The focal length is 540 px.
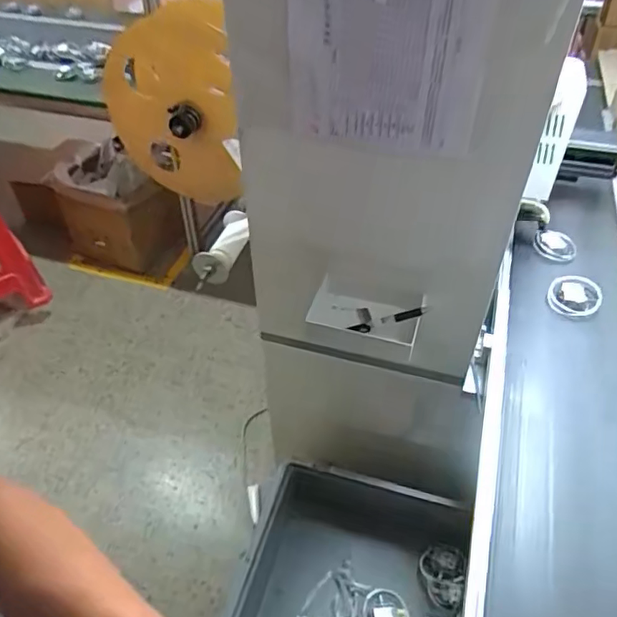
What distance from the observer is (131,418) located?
1642 millimetres

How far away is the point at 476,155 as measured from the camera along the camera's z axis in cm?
73.9

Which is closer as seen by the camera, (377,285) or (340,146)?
(340,146)

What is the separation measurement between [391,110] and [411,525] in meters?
0.736

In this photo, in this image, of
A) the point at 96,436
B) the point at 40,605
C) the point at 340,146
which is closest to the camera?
the point at 40,605

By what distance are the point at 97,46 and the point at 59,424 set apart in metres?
1.280

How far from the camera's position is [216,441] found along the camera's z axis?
5.416 ft

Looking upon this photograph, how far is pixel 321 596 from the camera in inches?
37.44

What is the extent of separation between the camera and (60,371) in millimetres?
1744

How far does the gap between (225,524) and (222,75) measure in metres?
1.102

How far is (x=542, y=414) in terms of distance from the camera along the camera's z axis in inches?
33.23

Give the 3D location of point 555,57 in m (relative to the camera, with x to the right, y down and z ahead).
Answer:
(0.253, -0.257, 0.547)

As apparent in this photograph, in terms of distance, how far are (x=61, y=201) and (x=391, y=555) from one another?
1.754m

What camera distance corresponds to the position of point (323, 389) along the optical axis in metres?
1.050

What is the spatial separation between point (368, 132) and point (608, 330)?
56.0 centimetres

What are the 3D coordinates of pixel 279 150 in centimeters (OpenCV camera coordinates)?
(-3.7, -20.3, 68.8)

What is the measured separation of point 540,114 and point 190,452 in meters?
1.295

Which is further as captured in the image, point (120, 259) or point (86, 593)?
point (120, 259)

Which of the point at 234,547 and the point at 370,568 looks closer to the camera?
the point at 370,568

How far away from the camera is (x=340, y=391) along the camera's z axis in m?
1.039

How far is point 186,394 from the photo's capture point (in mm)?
1752

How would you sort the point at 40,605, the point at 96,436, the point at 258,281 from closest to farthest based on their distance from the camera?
the point at 40,605 → the point at 258,281 → the point at 96,436

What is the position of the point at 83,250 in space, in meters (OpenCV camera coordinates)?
(-0.900, -0.230, 2.140)
